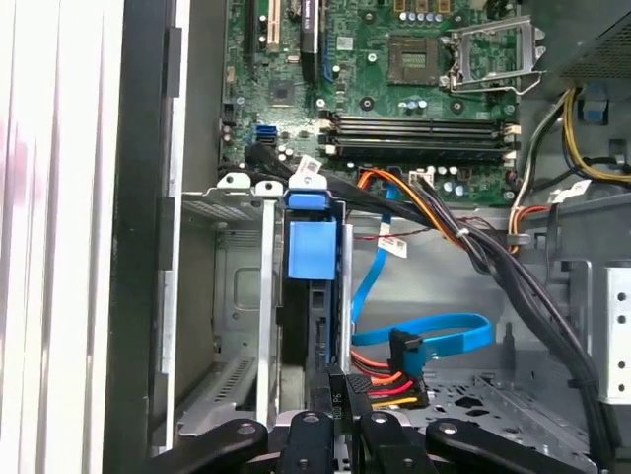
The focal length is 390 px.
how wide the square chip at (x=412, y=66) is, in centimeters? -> around 4.0 centimeters
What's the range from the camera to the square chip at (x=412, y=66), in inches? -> around 12.8 inches
